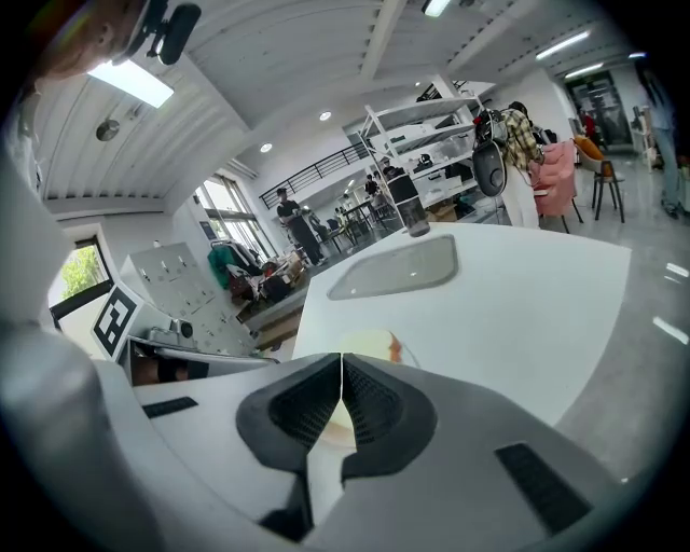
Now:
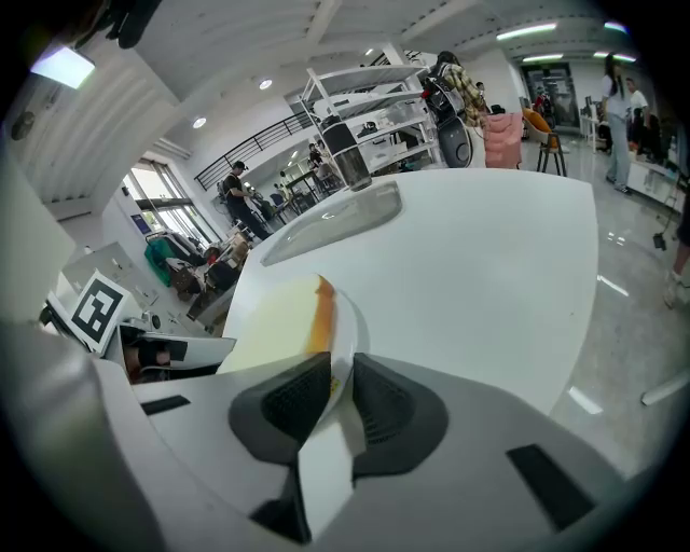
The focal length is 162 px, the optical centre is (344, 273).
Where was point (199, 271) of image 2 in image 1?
[255, 280]
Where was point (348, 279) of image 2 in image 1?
[410, 330]
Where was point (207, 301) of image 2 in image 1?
[257, 308]
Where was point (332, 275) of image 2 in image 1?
[396, 324]
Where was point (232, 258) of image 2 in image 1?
[287, 274]
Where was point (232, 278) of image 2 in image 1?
[283, 292]
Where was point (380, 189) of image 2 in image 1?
[437, 240]
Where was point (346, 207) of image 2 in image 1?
[406, 253]
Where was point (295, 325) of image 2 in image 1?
hidden
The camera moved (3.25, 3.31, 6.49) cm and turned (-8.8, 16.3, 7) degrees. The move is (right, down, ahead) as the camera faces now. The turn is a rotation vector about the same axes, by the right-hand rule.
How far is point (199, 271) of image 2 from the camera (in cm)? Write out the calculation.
In image 1: (255, 280)
Lens distortion: too large to triangulate
Depth by eye ≈ 245.8 cm
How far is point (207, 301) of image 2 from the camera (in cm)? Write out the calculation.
In image 1: (257, 308)
Lens distortion: too large to triangulate
Depth by eye ≈ 218.0 cm
